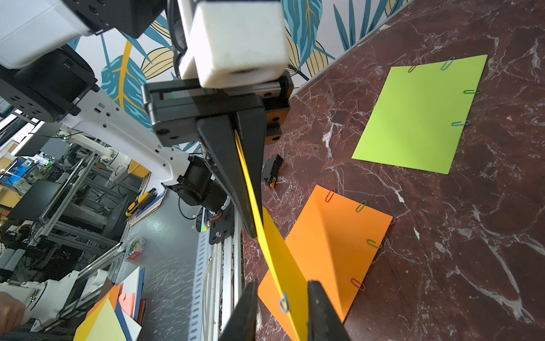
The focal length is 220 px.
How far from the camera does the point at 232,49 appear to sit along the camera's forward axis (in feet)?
0.263

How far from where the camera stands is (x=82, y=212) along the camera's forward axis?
84.91 inches

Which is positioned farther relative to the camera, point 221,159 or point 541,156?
point 541,156

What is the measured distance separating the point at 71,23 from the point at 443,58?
529 millimetres

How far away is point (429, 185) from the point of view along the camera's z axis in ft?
0.988

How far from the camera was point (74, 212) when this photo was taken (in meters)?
2.088

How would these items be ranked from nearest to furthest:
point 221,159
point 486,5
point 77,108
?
point 221,159
point 77,108
point 486,5

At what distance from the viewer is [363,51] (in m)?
0.544

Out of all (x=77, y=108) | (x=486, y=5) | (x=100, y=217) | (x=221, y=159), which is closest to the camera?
(x=221, y=159)

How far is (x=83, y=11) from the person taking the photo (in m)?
0.178

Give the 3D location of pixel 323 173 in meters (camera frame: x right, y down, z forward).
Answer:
(0.102, 0.004, 0.431)

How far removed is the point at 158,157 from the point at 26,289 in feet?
2.707

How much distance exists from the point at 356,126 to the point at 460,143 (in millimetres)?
173

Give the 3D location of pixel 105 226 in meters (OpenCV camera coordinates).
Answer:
(-1.667, 0.520, 2.289)

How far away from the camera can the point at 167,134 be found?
144 mm

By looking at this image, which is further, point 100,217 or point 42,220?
point 100,217

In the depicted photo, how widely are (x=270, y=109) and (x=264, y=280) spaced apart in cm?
31.1

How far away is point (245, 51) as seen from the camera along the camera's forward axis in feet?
0.270

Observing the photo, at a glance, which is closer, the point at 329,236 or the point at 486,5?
the point at 329,236

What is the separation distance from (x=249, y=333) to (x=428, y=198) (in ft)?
1.030

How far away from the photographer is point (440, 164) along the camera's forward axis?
30.5cm

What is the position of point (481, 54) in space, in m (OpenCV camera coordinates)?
(0.345, -0.178, 0.346)

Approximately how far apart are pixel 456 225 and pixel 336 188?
6.94 inches
